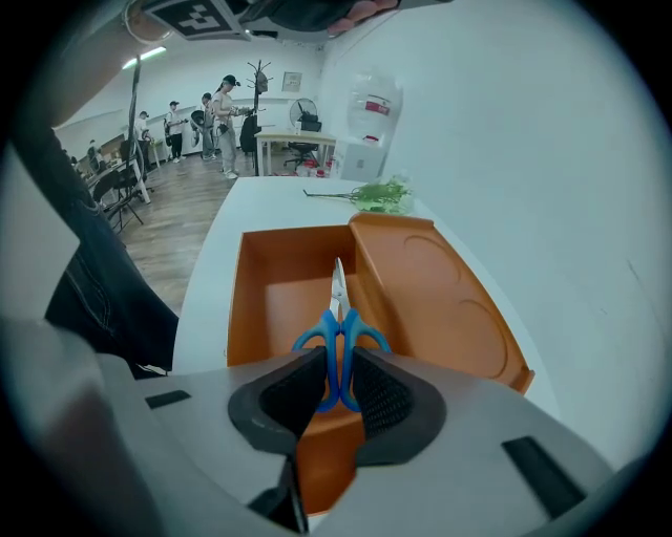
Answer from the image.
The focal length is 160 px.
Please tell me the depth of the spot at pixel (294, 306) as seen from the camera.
I'd say 16.9 cm.
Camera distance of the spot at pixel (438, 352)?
The camera is 10.3 cm from the spot at pixel (438, 352).
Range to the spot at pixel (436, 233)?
Estimated at 21.4 cm.
